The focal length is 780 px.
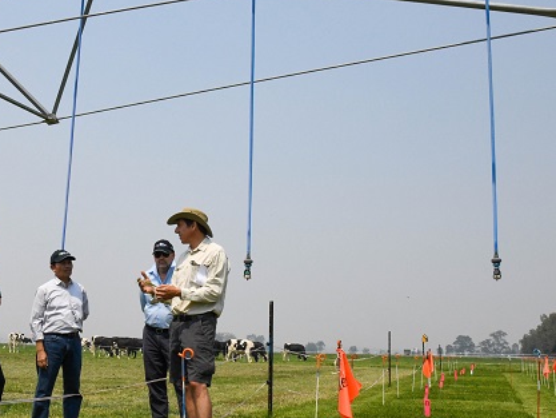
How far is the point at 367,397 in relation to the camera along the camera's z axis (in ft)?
49.7

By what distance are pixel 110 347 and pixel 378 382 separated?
2696 centimetres

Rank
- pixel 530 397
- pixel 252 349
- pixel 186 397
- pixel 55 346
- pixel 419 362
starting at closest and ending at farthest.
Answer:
pixel 186 397 → pixel 55 346 → pixel 530 397 → pixel 252 349 → pixel 419 362

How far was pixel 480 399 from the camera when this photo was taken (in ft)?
49.9

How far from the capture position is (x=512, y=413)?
1169cm

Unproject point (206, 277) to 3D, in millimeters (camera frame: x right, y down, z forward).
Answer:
(-564, 532, 6041)

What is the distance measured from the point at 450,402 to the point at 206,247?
896 centimetres

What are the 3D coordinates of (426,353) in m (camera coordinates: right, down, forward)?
(2.48, 2.44, 13.45)

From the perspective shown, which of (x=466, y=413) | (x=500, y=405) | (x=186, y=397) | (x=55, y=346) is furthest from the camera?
(x=500, y=405)

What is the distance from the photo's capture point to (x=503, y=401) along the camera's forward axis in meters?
15.1

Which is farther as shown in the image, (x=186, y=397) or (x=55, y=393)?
(x=55, y=393)

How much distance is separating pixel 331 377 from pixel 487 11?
18.0 meters

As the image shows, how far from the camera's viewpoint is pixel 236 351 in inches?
1653

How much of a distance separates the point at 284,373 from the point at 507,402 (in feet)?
42.8

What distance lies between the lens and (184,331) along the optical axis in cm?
605

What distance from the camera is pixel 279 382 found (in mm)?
19978

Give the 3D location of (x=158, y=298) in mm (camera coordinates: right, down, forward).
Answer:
(-950, 708, 6078)

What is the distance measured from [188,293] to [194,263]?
27cm

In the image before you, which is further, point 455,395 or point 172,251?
point 455,395

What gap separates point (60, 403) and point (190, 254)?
463 centimetres

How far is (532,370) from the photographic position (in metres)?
38.2

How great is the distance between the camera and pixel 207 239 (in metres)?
6.41

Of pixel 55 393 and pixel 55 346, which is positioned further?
pixel 55 393
